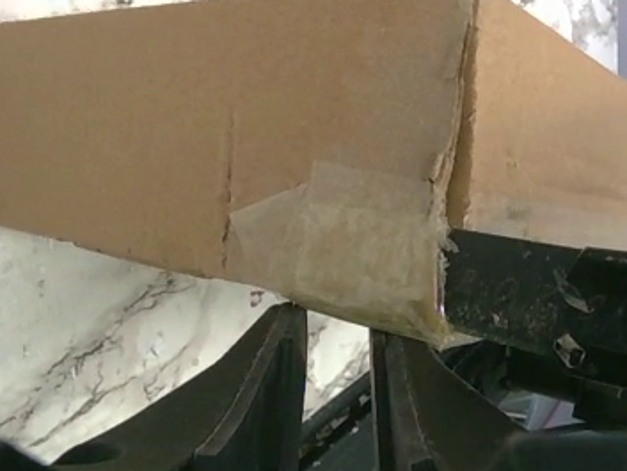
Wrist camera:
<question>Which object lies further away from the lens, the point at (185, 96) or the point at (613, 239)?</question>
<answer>the point at (613, 239)</answer>
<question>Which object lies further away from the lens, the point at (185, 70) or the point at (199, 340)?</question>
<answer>the point at (199, 340)</answer>
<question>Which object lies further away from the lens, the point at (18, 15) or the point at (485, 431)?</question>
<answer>the point at (18, 15)</answer>
